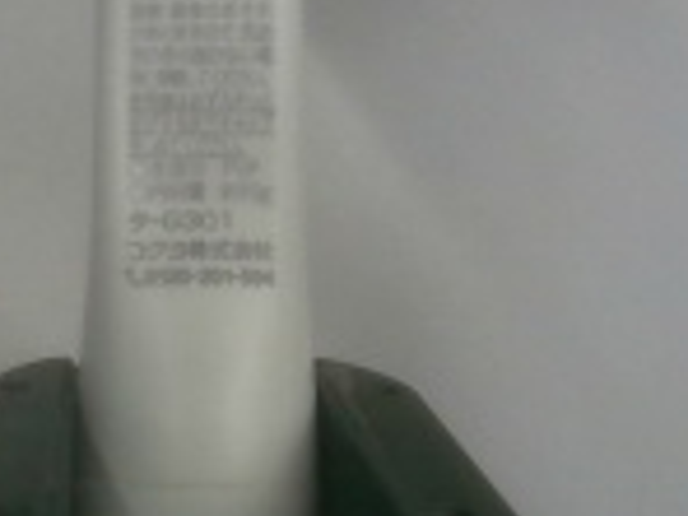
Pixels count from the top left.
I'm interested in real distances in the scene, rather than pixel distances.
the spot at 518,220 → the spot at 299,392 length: 0.155 meters
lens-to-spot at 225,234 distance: 0.079 meters
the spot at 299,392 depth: 0.080 meters
